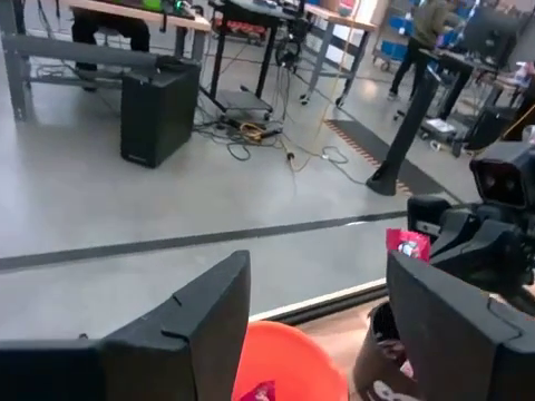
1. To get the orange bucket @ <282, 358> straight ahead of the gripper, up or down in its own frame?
down
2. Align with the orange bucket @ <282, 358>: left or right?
left
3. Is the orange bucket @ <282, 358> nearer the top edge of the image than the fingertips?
no
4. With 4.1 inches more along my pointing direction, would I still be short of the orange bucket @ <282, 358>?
yes
